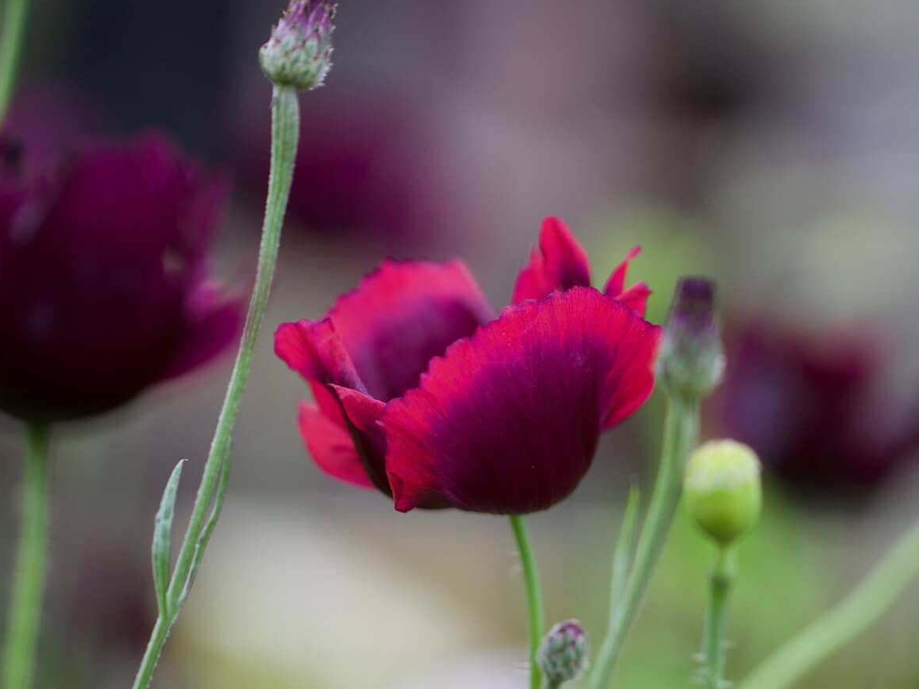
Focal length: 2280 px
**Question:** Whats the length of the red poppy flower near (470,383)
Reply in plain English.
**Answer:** In the real world, the longest dimension of the red poppy flower near (470,383) is about 2.7 inches.

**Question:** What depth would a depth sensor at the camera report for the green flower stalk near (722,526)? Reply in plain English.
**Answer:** The picture puts the green flower stalk near (722,526) at a depth of 16.7 inches.

